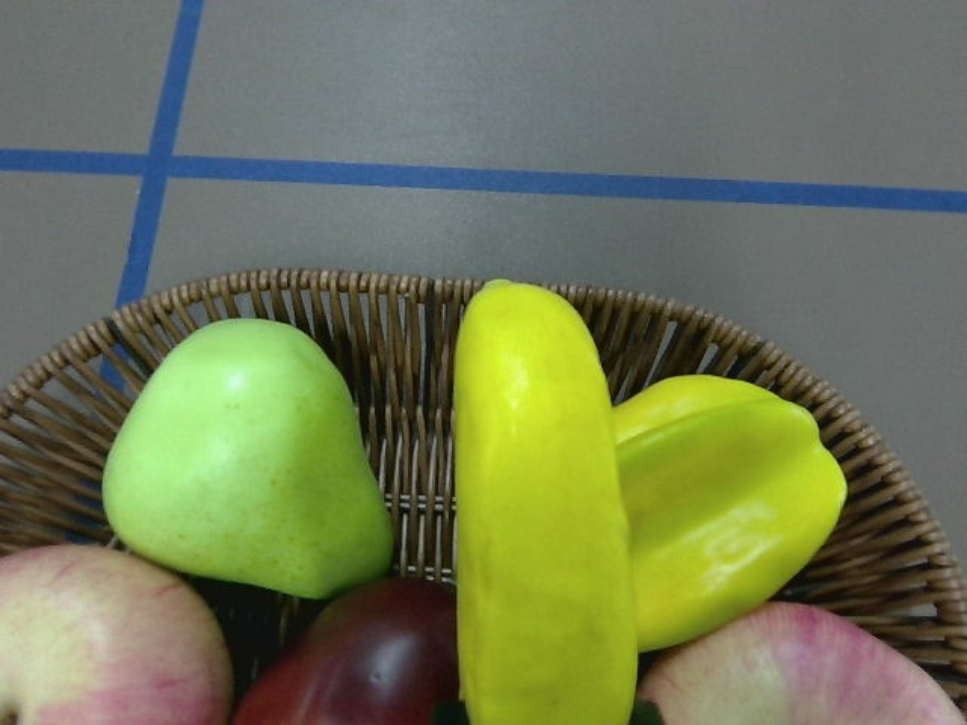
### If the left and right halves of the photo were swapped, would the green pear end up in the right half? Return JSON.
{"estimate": "yes"}

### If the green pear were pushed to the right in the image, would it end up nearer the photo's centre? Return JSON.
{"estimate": "yes"}

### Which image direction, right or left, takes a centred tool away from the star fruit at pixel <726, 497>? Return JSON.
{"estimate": "left"}

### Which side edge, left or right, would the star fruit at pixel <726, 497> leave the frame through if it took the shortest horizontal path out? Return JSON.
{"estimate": "right"}

